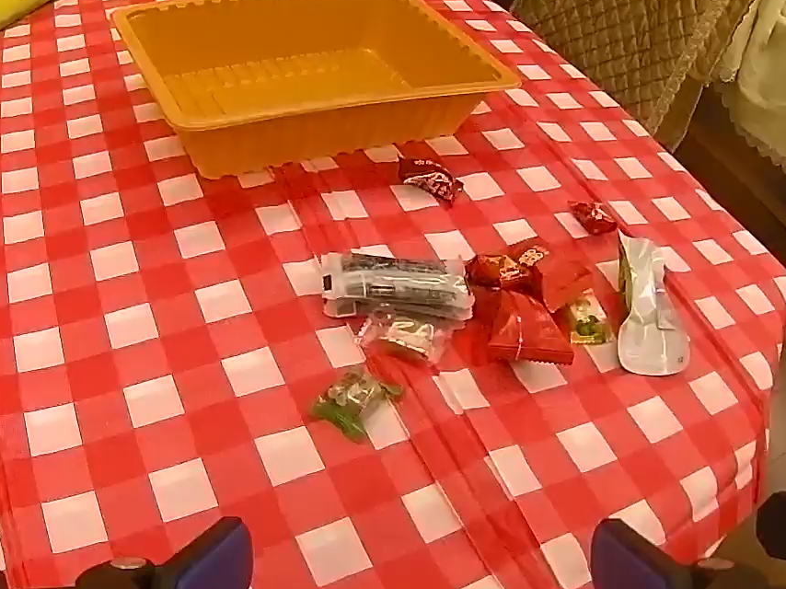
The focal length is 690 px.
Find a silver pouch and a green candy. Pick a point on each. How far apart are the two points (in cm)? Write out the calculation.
Silver pouch: pixel (652, 324), depth ≈ 42.3 cm
Green candy: pixel (352, 401), depth ≈ 35.0 cm
Difference across the image ≈ 18.8 cm
Depth difference = 42.3 − 35.0 = 7.3 cm
Distance = √(difference across the image² + depth difference²) = √(18.8² + 7.3²) = 20.2 cm
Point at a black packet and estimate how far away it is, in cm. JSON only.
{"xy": [395, 282], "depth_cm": 39.6}
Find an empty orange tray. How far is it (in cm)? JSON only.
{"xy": [487, 75], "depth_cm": 52.0}
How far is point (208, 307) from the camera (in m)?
0.39
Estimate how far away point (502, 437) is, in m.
0.36
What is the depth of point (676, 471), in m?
0.38
